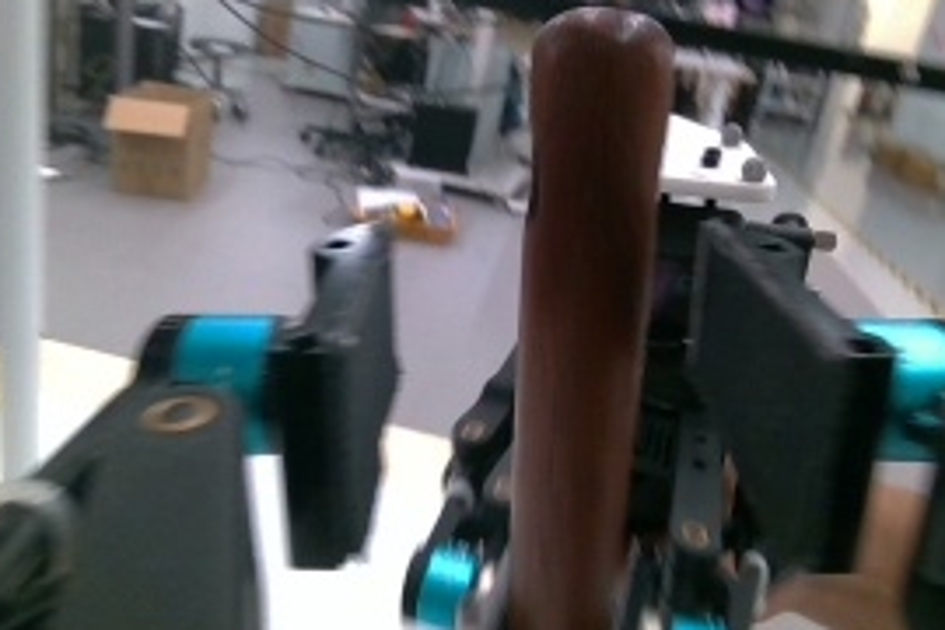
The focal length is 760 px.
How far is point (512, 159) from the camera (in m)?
4.195
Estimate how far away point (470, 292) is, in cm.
263.1
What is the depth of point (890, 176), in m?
4.974
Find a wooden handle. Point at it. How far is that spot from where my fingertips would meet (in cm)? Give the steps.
Where the fingertips would meet: pixel (537, 298), depth ≈ 11.4 cm
Wooden handle: pixel (603, 47), depth ≈ 8.8 cm
Ahead = object depth − fingertip depth = 8.8 − 11.4 = -2.6 cm
Right of the fingertips ≈ 0.6 cm
Down from the fingertips ≈ -3.1 cm
Straight-line distance = √(ahead² + right² + down²) = √((-2.6)² + 0.6² + (-3.1)²) = 4.1 cm
